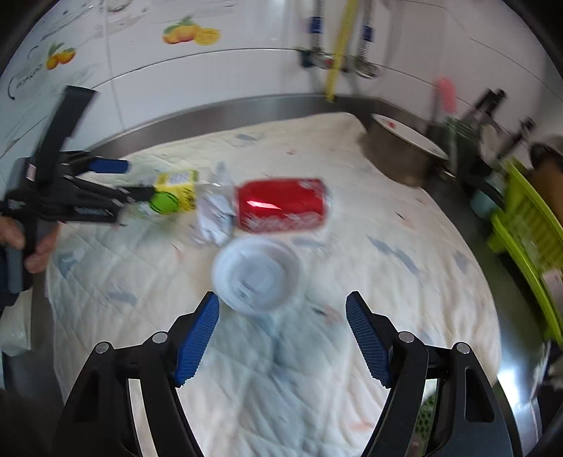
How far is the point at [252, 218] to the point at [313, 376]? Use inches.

Approximately 7.1 in.

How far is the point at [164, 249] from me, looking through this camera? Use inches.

It's roughly 10.1 in from the lens.

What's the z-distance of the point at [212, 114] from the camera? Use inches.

Approximately 13.1 in.

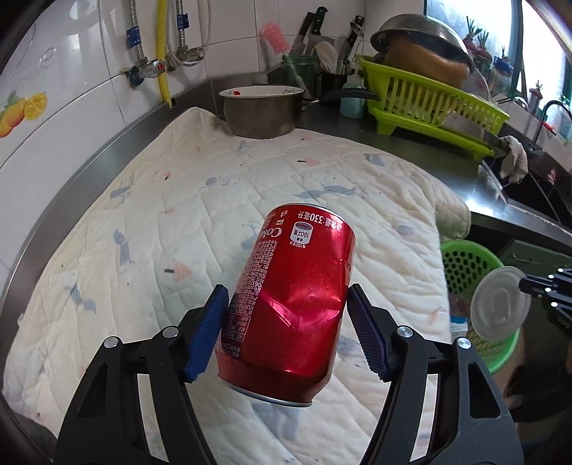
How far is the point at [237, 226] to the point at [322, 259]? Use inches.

Approximately 7.4 in.

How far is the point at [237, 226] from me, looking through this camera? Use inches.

It's roughly 10.9 in from the lens.

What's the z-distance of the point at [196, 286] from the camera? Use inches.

Approximately 8.8 in.

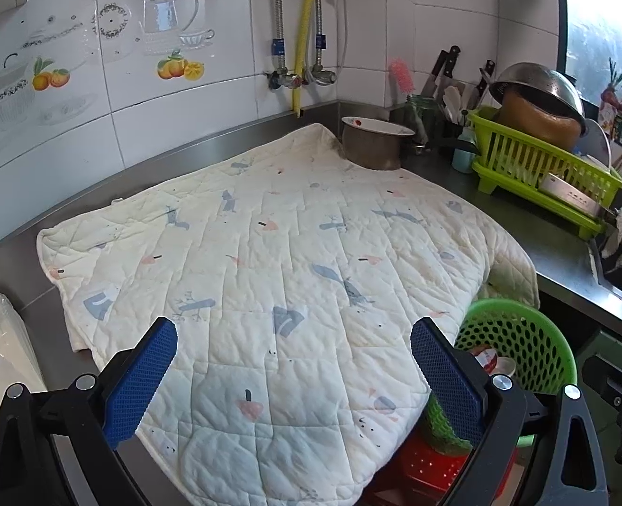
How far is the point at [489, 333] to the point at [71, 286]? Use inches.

Approximately 28.5 in.

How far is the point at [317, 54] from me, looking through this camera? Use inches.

It's roughly 24.0 in from the lens.

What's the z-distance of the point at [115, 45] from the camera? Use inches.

Approximately 11.6 in.

